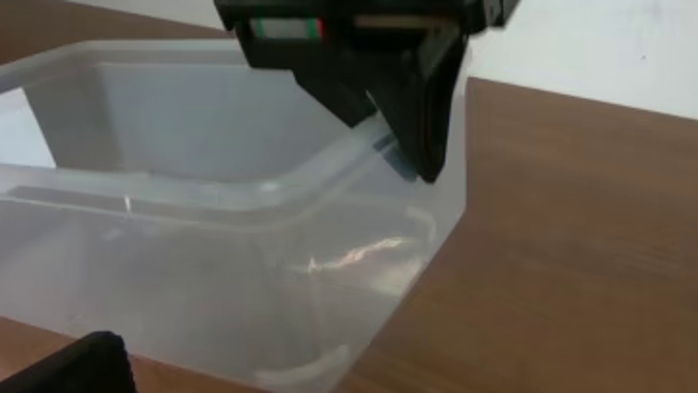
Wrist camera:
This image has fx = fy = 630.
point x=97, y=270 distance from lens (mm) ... 277
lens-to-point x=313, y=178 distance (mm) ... 228
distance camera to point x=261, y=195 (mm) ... 214
